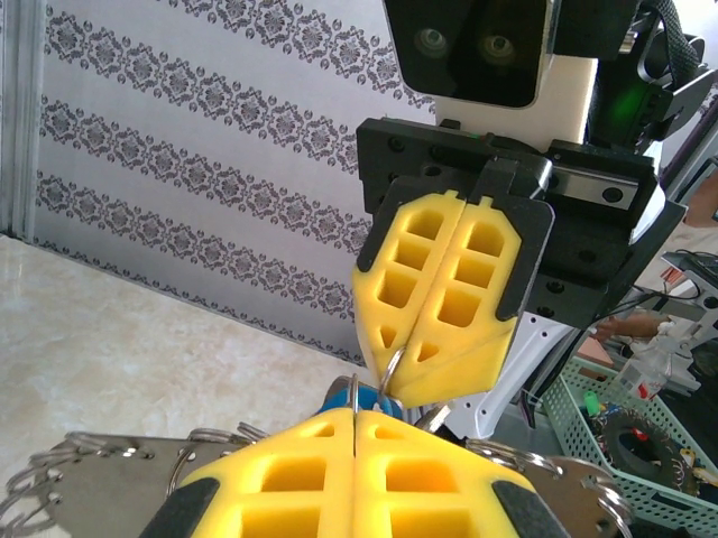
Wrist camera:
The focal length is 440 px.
Estimate the camera's range to the surface at (237,314). Tell me briefly.
Answer:
Around 86.6 centimeters.
Compare the surface at (696,392) with the surface at (140,322): which one is closer to the camera? Tell me briefly.
Answer:
That's the surface at (140,322).
Which of the surface at (610,95) and the surface at (467,61) is at the greater distance from the camera? Tell me briefly.
Answer:
The farther one is the surface at (610,95).
Could you estimate how far the surface at (143,195) is from the camera? Tell me briefly.
Answer:
Somewhere near 78.0 centimeters.
Camera-to-surface at (95,318) range? Tell me briefly.
Answer:
Its depth is about 66.4 centimeters.
If I drew a straight line from the surface at (467,61) to the surface at (610,95), how long would it be? Tell me briefly.
Answer:
I'd say 15.1 centimeters.
